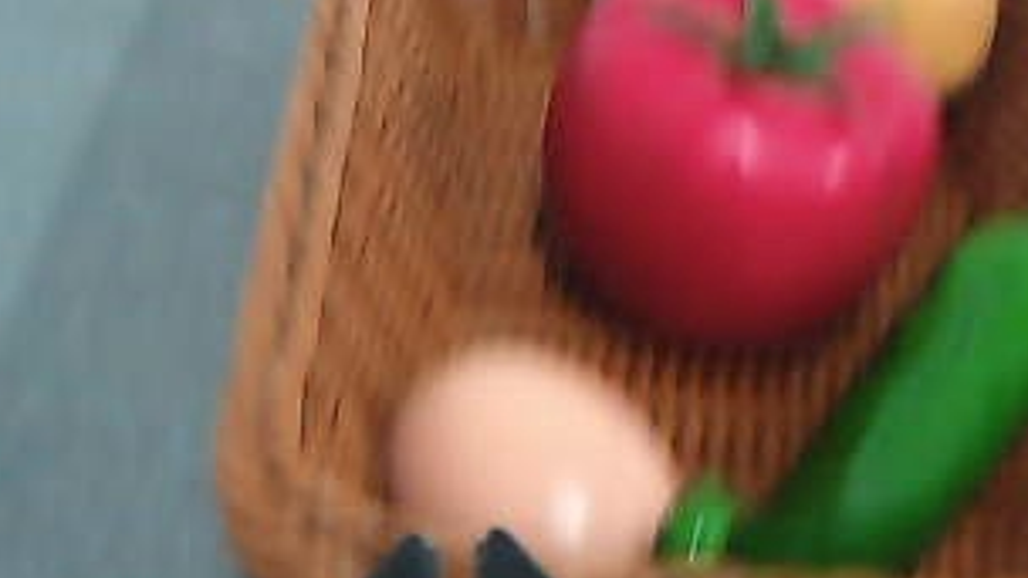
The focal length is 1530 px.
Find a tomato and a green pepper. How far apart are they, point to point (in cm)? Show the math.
Tomato: pixel (745, 143), depth ≈ 28.2 cm
Green pepper: pixel (968, 363), depth ≈ 28.8 cm
Offset across the image ≈ 5.9 cm
Depth offset = 28.8 - 28.2 = 0.6 cm
Total distance = sqrt(offset across the image^2 + depth offset^2) = sqrt(5.9^2 + 0.6^2) = 5.9 cm
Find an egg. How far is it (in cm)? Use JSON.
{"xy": [519, 444], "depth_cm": 24.8}
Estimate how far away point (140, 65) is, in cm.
43.4
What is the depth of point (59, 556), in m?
0.280
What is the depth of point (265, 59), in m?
0.442
